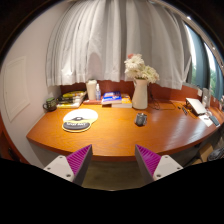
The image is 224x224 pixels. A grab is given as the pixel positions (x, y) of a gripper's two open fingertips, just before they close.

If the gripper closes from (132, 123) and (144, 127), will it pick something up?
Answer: No

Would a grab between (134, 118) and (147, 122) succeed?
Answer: Yes

